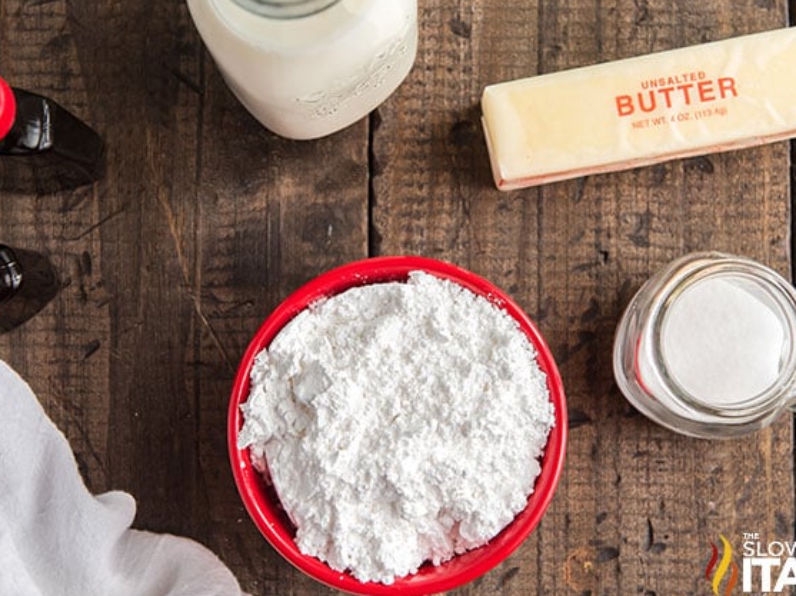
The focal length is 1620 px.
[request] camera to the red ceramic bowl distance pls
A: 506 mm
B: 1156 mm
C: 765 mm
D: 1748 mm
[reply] A
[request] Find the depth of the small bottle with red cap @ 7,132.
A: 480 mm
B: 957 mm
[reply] A
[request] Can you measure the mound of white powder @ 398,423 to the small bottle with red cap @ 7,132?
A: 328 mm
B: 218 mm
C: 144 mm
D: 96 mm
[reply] C
